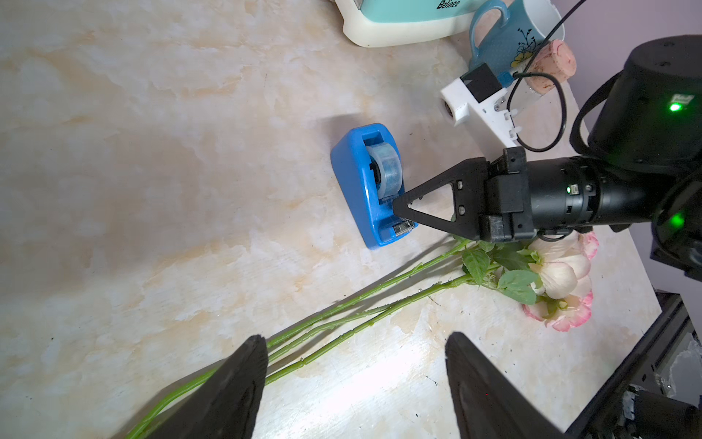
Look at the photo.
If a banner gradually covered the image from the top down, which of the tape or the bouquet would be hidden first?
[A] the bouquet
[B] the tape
[B] the tape
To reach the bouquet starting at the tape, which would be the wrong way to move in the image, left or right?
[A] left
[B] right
[A] left
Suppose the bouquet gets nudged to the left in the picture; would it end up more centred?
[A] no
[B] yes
[B] yes
